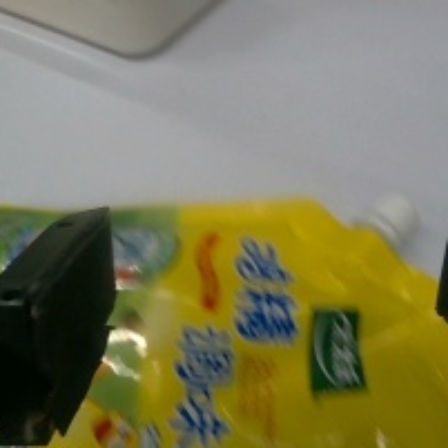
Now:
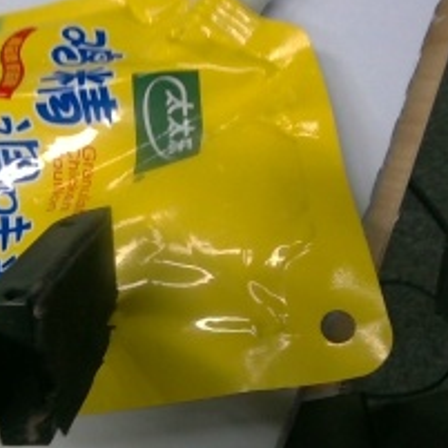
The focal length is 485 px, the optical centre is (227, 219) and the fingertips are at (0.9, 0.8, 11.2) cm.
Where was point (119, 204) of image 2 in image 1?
[301, 424]
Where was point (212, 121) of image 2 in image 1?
[372, 359]
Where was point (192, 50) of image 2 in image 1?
[354, 288]
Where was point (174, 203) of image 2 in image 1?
[347, 434]
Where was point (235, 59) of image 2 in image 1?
[387, 300]
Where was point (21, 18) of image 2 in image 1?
[195, 213]
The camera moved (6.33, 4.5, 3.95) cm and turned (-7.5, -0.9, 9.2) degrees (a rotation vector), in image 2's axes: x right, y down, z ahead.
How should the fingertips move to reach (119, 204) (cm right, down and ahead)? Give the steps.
Same point in image 1: (301, 424)
Lens distortion: small
With the camera's turn undone = (301, 424) rotated by (7.5, 0.9, -9.2) degrees = (331, 339)
Parallax in x = 331 - 119 = 212 px
Pixels from centre = 331 - 227 = 104 px
Depth = (focal length * move right - pixels from centre * move ahead) / parallax = (485 * 6.33 - 104 * 3.95) / 212 = (3070.05 - 410.8) / 212 = 2659.25 / 212 = 12.5 cm
Right of the camera = (x - centre x) * depth / focal length = (119 - 227) * 12.5 / 485 = -2.8 cm
Down from the camera = (y - centre y) * depth / focal length = (204 - 219) * 12.5 / 485 = -0.4 cm
From the fingertips = (right, down, depth) - fingertips = (-2.8, -0.4, 12.5) - (0.9, 0.8, 11.2) = (-3.7, -1.2, 1.3) cm
Between the fingers? no
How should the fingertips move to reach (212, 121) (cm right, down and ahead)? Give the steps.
Same point in image 1: (372, 359)
Lens distortion: small
With the camera's turn undone = (372, 359) rotated by (7.5, 0.9, -9.2) degrees = (392, 268)
Parallax in x = 392 - 212 = 180 px
Pixels from centre = 392 - 227 = 165 px
Depth = (focal length * move right - pixels from centre * move ahead) / parallax = (485 * 6.33 - 165 * 3.95) / 180 = (3070.05 - 651.75) / 180 = 2418.3 / 180 = 13.4 cm
Right of the camera = (x - centre x) * depth / focal length = (212 - 227) * 13.4 / 485 = -0.4 cm
Down from the camera = (y - centre y) * depth / focal length = (121 - 219) * 13.4 / 485 = -2.7 cm
From the fingertips = (right, down, depth) - fingertips = (-0.4, -2.7, 13.4) - (0.9, 0.8, 11.2) = (-1.3, -3.5, 2.2) cm
Between the fingers? no
